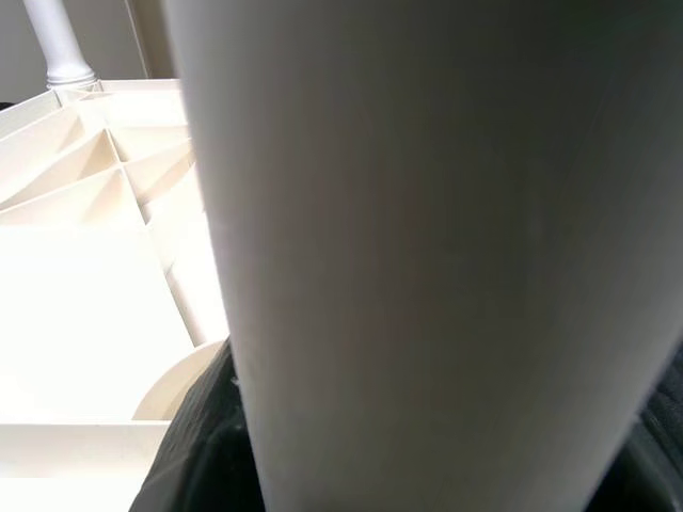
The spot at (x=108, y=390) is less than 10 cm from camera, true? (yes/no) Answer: no
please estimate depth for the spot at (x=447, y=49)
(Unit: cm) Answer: 4.3 cm
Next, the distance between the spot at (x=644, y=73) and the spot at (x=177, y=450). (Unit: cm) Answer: 7.4 cm
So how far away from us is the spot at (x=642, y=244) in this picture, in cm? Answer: 5.4 cm
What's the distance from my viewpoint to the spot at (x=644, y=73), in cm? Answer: 4.5 cm
